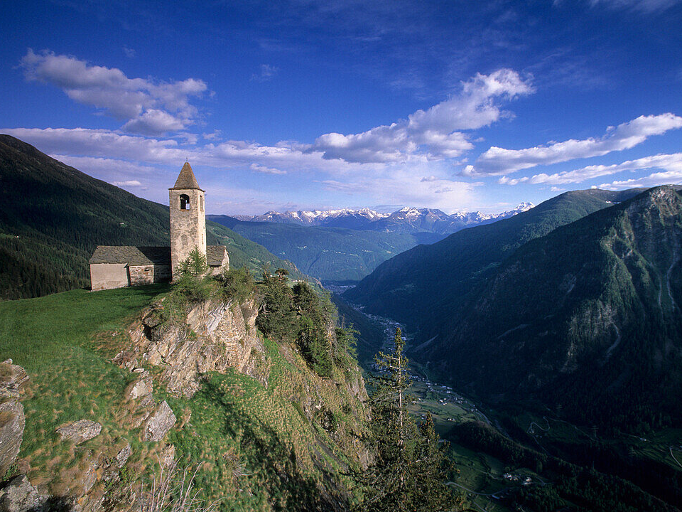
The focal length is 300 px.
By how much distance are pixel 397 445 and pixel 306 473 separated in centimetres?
999

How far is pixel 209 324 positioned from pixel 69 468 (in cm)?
1223

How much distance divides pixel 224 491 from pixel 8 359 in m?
12.1

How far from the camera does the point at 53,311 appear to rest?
21.2m

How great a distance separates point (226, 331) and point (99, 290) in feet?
45.8

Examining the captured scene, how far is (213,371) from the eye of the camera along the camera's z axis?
22874 mm

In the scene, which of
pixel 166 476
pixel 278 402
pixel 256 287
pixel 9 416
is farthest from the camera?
pixel 256 287

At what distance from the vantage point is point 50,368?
14.6m

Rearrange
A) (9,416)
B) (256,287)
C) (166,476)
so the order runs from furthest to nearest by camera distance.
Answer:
1. (256,287)
2. (166,476)
3. (9,416)

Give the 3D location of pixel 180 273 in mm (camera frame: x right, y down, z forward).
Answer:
(-13854, 1569, 26594)

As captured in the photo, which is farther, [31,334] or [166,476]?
[31,334]

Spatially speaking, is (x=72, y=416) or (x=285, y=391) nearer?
(x=72, y=416)

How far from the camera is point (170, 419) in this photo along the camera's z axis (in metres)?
16.7

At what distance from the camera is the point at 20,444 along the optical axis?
446 inches

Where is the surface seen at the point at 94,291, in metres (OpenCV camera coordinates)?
(-22.44, 3.27, 28.24)

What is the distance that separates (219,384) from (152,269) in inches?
592

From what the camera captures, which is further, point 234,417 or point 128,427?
point 234,417

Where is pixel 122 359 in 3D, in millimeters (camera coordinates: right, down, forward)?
(-12132, 5795, 17210)

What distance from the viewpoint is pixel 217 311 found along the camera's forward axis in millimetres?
24204

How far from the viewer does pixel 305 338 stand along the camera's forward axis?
3628cm

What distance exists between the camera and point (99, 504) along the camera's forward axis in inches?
465

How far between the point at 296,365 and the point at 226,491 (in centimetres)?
1670

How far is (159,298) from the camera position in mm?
21670
